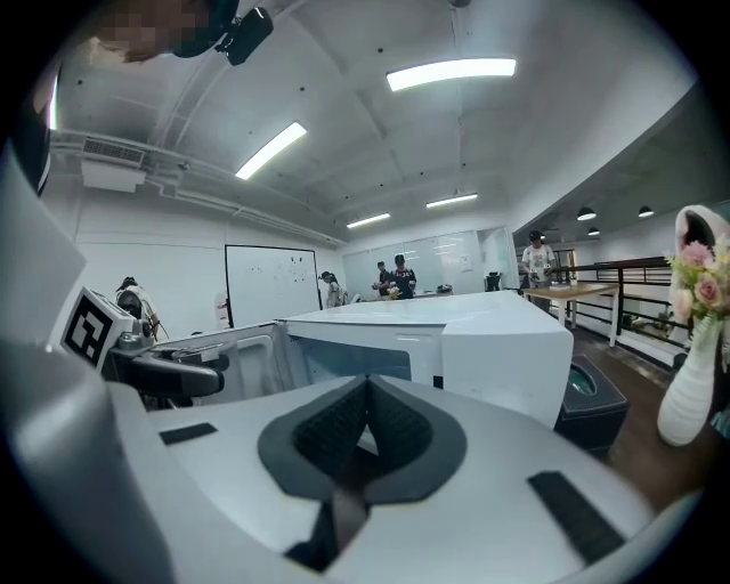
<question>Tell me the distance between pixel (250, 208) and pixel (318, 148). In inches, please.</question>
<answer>approximately 68.0in</answer>
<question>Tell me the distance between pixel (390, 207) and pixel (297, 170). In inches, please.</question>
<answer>approximately 118.2in</answer>
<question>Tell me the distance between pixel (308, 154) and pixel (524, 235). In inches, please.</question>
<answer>approximately 228.2in</answer>
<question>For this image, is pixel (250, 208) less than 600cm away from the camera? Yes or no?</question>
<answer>yes</answer>
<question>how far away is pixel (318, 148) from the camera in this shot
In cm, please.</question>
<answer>approximately 270.1cm</answer>
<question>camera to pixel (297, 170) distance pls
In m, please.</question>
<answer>approximately 3.189m</answer>
